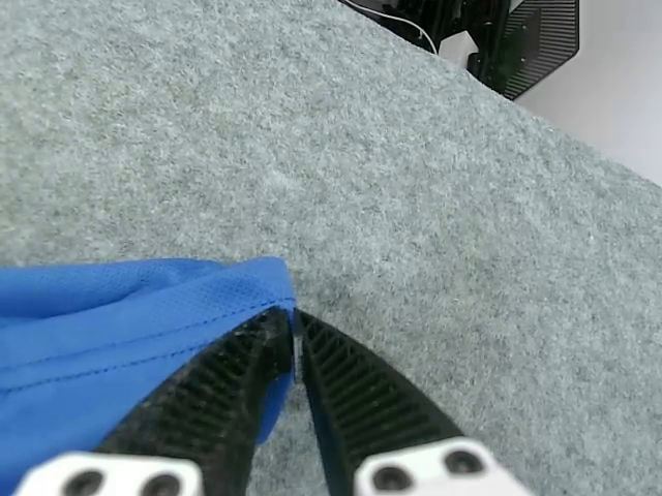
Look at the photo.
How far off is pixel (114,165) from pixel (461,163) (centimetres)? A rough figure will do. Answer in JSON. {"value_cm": 17}
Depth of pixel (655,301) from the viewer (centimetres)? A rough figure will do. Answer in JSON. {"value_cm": 26}
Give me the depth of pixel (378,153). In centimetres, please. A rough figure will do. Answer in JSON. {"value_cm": 24}
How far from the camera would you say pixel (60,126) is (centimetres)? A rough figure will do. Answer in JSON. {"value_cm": 20}
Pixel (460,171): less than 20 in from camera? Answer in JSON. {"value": true}
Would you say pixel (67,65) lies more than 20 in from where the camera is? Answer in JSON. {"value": false}
